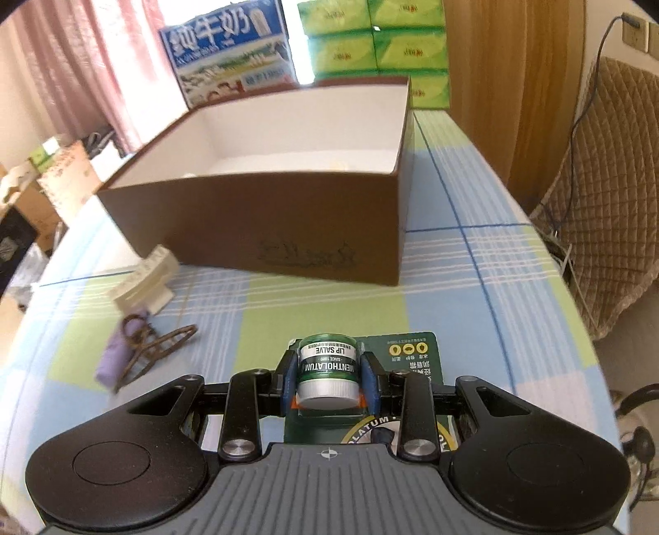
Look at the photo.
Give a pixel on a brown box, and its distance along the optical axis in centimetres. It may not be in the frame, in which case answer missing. (x=288, y=231), 25 centimeters
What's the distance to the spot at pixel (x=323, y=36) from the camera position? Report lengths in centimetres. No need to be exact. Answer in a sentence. Relative to the camera, the spot at pixel (x=323, y=36) sits at a depth of 44 centimeters.
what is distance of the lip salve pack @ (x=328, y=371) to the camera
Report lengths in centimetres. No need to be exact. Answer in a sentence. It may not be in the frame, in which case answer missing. Measured from the camera, the lip salve pack @ (x=328, y=371) is 12 centimeters away.
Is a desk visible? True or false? True
